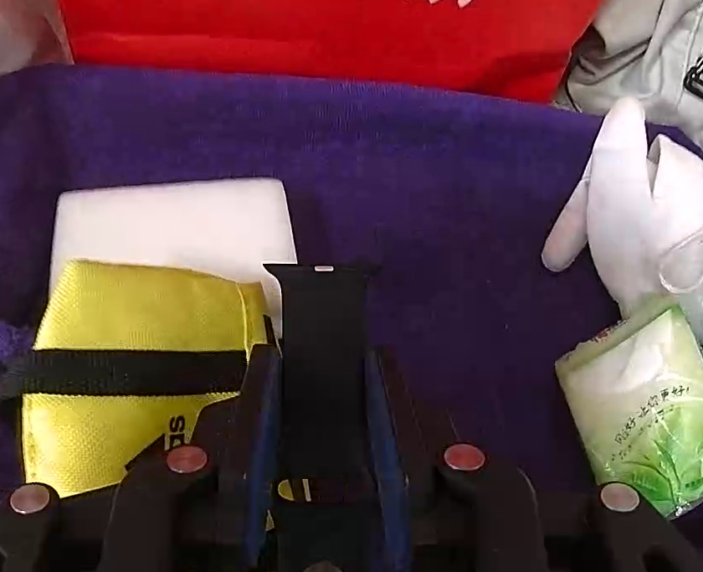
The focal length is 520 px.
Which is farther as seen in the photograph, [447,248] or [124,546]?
[447,248]

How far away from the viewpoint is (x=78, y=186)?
0.175 metres

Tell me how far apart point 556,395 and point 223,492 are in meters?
0.153

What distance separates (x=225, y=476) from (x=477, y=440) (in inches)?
4.79

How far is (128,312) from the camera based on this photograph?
110 mm

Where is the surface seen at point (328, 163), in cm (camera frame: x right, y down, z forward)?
(-0.9, -5.0, 20.7)

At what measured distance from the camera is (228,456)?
0.080 metres

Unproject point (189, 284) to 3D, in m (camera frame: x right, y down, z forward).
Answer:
(-0.040, 0.000, 0.124)

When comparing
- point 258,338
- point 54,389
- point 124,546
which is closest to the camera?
point 124,546

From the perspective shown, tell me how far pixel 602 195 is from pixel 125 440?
194 millimetres

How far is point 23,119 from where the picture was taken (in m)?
0.158

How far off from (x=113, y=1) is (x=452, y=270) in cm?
16.9

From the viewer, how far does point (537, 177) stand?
0.747ft

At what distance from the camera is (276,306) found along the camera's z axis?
150 mm

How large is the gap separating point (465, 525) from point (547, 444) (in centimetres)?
12.6

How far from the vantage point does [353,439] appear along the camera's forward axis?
11.3 centimetres

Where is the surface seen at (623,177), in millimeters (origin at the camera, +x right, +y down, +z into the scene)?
(113, -42, 189)

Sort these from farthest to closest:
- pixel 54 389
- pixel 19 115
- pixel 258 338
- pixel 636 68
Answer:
pixel 636 68, pixel 19 115, pixel 258 338, pixel 54 389

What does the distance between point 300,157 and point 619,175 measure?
134mm

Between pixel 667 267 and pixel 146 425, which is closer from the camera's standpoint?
pixel 146 425

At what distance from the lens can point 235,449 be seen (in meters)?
0.082

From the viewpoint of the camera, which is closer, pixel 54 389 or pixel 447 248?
pixel 54 389

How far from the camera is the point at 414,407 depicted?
3.80 inches
